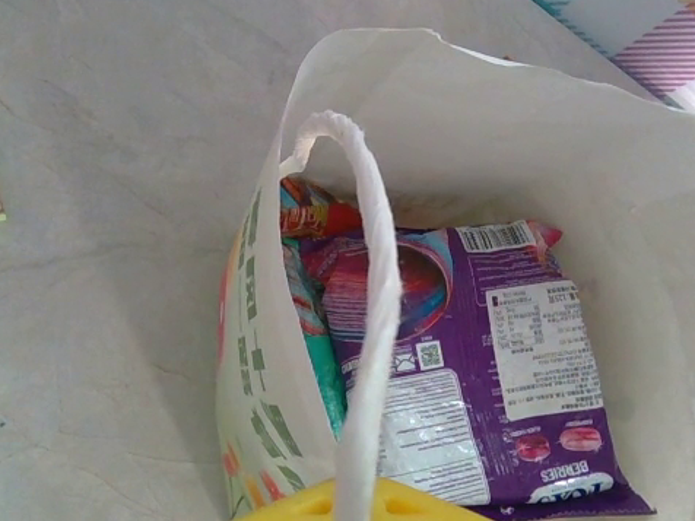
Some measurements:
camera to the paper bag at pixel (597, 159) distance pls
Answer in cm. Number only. 24.1
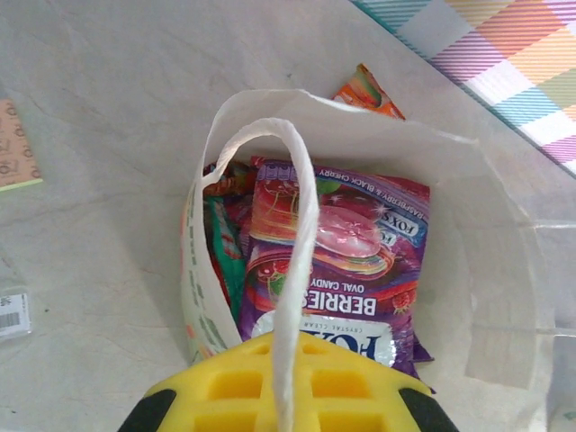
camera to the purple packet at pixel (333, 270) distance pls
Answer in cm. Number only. 22.2
